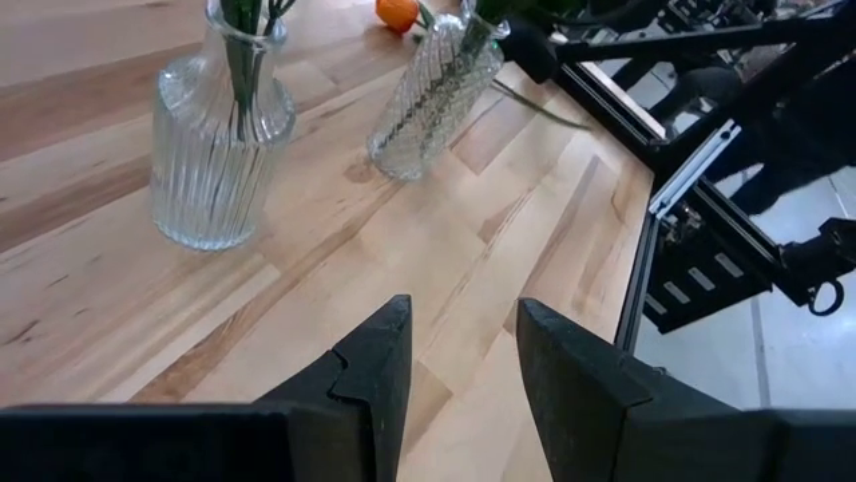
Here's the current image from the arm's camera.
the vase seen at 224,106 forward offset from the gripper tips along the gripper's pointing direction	4 in
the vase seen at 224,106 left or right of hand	left
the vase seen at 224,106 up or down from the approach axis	up
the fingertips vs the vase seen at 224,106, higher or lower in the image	lower
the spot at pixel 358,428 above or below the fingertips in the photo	below
